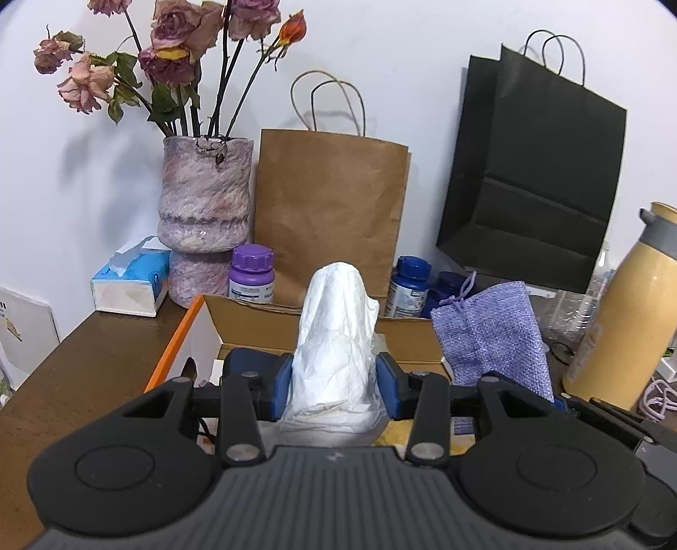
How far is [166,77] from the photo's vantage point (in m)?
0.24

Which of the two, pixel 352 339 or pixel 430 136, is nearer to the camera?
pixel 352 339

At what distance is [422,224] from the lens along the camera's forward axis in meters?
0.49

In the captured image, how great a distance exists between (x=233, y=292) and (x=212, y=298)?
6.2cm

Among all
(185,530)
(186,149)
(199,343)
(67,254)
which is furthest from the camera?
(67,254)

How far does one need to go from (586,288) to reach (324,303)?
19.15 inches

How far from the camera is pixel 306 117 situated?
16.61 inches

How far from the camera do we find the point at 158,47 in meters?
0.20

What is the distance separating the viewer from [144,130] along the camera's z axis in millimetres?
417

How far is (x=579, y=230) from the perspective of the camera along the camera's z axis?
371 millimetres

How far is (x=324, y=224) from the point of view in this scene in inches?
16.26

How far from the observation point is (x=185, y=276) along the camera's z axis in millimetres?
400

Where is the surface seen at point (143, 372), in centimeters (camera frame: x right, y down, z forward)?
(-21.1, 9.8, 28.9)

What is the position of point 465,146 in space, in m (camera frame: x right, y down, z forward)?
(0.186, -0.195, 0.399)

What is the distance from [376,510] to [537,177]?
0.45 metres

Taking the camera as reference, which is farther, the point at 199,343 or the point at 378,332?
the point at 378,332

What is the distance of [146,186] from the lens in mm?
456

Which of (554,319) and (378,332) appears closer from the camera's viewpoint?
(378,332)

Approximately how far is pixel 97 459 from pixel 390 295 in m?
0.45

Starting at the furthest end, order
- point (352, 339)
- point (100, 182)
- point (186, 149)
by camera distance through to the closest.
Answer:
1. point (100, 182)
2. point (186, 149)
3. point (352, 339)

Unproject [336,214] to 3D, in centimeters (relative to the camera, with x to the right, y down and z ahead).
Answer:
(0.0, -8.8, 40.8)

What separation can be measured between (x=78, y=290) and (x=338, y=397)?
710mm

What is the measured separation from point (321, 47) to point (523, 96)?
0.30 m
